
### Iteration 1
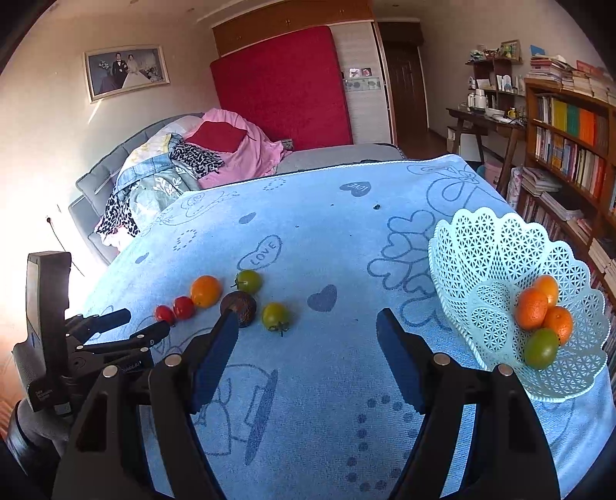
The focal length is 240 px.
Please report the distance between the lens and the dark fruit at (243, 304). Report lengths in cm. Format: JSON {"value_cm": 22.8}
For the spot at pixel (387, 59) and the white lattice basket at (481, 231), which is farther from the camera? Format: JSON {"value": "spot at pixel (387, 59)"}
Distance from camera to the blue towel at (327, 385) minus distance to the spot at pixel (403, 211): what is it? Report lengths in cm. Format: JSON {"value_cm": -17.0}
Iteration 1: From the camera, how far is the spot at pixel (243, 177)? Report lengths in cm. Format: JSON {"value_cm": 147.4}
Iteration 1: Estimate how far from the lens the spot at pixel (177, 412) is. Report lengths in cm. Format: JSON {"value_cm": 4.9}

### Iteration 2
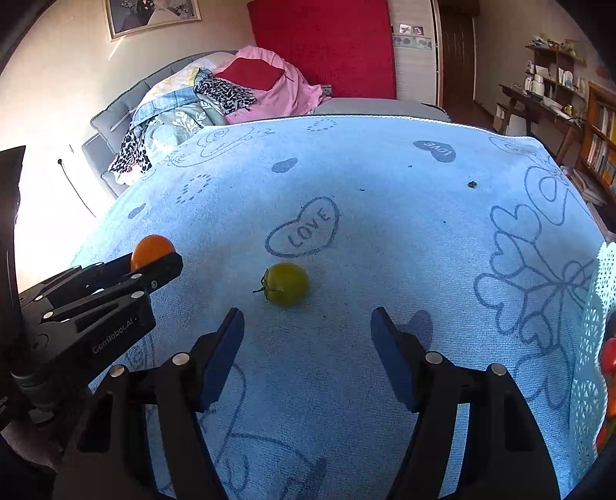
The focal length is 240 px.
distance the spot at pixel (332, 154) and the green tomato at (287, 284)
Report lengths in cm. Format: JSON {"value_cm": 21.3}
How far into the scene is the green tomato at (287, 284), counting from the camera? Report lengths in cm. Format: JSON {"value_cm": 14.7}
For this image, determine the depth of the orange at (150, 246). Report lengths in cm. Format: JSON {"value_cm": 14.7}
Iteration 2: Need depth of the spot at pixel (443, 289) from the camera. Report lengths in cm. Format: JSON {"value_cm": 14.6}
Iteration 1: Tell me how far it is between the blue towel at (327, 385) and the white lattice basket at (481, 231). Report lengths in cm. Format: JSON {"value_cm": 22.2}

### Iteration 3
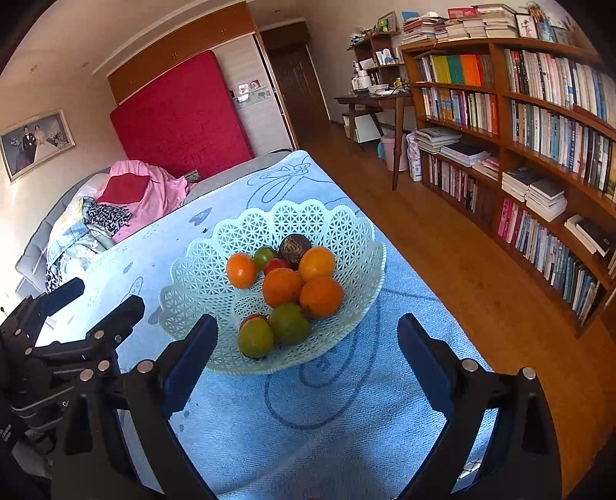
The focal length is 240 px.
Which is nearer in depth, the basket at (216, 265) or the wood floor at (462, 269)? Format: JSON {"value": "basket"}
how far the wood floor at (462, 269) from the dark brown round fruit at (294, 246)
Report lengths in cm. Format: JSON {"value_cm": 109.7}
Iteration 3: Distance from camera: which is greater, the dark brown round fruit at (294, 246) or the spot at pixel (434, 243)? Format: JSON {"value": "spot at pixel (434, 243)"}
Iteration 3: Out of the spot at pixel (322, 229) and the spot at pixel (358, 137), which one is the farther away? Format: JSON {"value": "spot at pixel (358, 137)"}
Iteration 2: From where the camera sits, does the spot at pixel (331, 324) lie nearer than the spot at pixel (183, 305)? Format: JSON {"value": true}
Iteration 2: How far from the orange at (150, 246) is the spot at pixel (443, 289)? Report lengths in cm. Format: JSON {"value_cm": 21.4}
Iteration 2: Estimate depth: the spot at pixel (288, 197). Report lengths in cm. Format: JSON {"value_cm": 24.4}
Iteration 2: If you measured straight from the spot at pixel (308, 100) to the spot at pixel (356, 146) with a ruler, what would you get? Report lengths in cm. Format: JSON {"value_cm": 171.3}
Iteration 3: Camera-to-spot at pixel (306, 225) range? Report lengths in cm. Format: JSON {"value_cm": 28.4}
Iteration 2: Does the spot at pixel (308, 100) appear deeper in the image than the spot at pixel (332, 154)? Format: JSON {"value": true}
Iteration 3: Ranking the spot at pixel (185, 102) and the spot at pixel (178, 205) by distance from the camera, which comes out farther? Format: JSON {"value": "spot at pixel (185, 102)"}
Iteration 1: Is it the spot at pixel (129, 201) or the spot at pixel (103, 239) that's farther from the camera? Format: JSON {"value": "spot at pixel (103, 239)"}
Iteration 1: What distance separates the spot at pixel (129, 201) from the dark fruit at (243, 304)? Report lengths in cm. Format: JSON {"value_cm": 112.6}
